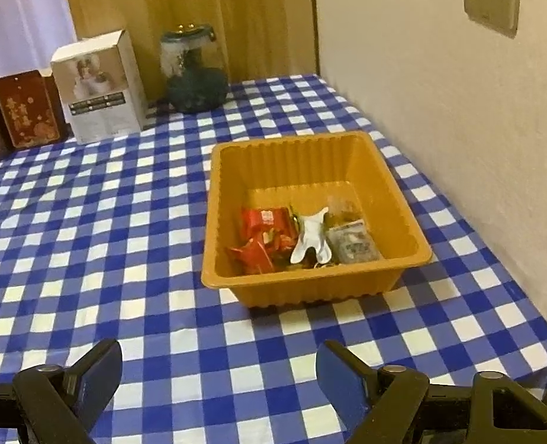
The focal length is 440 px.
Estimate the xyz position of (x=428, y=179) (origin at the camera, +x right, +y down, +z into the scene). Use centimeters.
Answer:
(22.1, -6.1, 60.3)

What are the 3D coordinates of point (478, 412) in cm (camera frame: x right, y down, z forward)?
(4.0, 3.5, 7.2)

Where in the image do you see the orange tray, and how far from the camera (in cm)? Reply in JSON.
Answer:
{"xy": [398, 192], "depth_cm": 47.8}

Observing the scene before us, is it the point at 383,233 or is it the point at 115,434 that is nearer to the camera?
the point at 115,434

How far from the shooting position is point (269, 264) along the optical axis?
1.489ft

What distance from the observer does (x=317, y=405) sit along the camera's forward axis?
351mm

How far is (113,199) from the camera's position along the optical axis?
63.3cm

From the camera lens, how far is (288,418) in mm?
343

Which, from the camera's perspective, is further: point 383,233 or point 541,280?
point 383,233

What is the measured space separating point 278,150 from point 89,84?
0.396m

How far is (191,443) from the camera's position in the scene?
32.7 centimetres

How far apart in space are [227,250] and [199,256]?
8.3cm

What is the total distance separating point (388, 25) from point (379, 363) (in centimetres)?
49.4

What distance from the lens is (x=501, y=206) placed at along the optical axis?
458mm

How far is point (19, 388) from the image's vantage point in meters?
0.076

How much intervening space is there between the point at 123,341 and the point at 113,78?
515 millimetres

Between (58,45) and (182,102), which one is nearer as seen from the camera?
(182,102)

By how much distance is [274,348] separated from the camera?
40.2 cm
